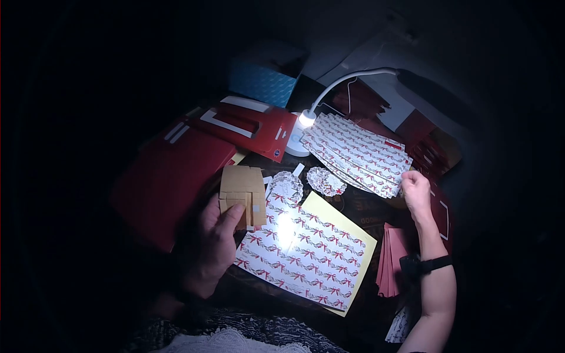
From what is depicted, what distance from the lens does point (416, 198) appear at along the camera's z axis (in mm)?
309

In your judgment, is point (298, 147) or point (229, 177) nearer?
point (229, 177)

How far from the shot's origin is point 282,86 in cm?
47.7

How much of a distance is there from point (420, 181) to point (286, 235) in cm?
30.3

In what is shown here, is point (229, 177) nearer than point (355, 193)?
Yes

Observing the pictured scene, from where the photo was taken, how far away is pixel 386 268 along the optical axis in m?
0.36

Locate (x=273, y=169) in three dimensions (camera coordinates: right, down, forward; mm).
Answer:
(-52, -15, 416)

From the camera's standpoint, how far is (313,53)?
0.65m

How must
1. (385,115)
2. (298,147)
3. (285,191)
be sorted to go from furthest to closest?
(385,115)
(298,147)
(285,191)

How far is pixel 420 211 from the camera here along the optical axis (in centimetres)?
29.2

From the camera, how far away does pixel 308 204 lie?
0.40 metres

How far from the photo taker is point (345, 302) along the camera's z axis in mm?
302

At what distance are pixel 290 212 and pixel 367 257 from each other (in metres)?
0.22

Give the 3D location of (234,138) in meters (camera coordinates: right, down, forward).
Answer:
(-0.136, -0.084, 0.377)

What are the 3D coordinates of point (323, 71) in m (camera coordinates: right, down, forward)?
(0.118, -0.469, 0.704)

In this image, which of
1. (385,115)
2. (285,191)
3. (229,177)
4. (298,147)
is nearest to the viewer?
(229,177)

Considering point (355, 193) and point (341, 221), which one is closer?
point (341, 221)

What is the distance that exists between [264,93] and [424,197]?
1.667 ft

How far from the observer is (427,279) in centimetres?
22.9

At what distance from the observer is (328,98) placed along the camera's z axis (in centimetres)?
66.5

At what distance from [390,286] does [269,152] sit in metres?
0.42

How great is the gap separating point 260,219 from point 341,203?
0.24 metres

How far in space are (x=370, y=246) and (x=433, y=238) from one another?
0.558ft
